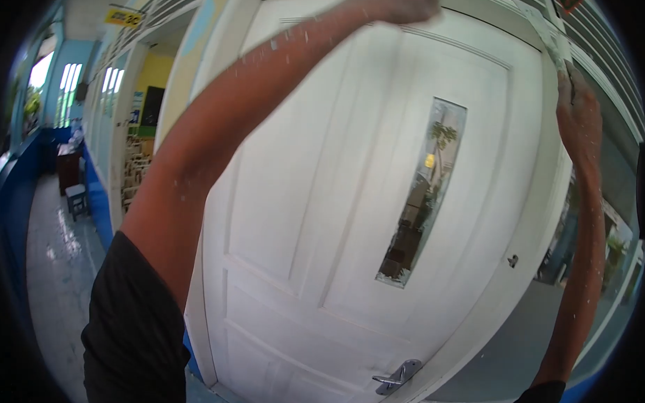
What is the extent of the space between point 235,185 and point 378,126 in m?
0.403

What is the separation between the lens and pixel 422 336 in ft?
1.380

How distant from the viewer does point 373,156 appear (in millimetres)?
414

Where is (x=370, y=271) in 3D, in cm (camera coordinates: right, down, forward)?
(10.6, 15.7, 45.5)

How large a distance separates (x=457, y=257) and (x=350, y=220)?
9.90 inches

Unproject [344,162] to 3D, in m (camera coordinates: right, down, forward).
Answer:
(0.045, -0.081, 0.436)

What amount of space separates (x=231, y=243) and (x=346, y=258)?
361 millimetres

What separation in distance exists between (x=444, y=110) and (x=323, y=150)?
0.888ft

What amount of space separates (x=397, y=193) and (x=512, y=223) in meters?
0.275

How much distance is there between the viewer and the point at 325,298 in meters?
0.511

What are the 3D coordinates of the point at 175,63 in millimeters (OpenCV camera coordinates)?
(-492, -449, 474)

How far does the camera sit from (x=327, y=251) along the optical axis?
48.2 cm

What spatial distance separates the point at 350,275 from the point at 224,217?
1.309ft

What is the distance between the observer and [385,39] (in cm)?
35.9

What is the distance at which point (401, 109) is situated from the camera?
1.238 ft

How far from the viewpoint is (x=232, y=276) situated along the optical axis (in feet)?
2.080

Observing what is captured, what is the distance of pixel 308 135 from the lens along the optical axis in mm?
455

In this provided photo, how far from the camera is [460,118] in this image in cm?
33.6
